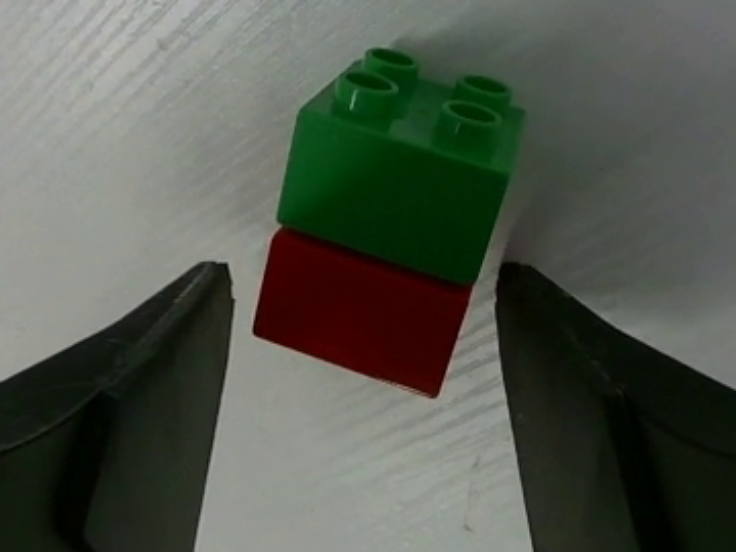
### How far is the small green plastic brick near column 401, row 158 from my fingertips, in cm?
4.3

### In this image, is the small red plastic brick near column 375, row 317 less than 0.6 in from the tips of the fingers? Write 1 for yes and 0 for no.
0

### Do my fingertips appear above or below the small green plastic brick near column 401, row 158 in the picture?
below

